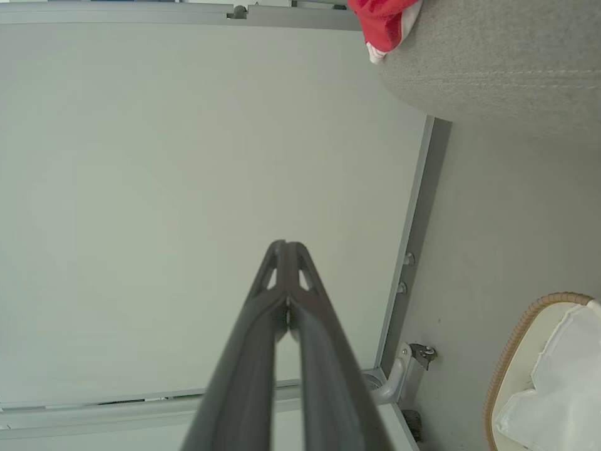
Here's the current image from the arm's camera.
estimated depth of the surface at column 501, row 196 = 24 inches
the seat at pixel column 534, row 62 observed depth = 7 inches
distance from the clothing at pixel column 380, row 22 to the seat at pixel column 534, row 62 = 5 inches
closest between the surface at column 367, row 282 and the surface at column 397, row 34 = the surface at column 397, row 34
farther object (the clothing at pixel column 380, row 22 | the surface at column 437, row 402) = the surface at column 437, row 402
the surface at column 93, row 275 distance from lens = 28 inches
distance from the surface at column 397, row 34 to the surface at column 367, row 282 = 27 inches
